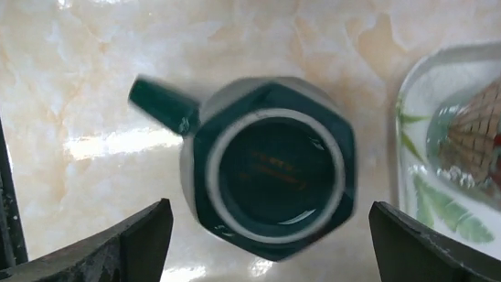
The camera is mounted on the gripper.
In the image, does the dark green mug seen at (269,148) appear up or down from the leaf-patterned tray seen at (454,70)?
down
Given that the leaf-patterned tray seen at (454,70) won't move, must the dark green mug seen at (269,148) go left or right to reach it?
right
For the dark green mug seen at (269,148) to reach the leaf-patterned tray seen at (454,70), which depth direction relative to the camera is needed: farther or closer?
farther
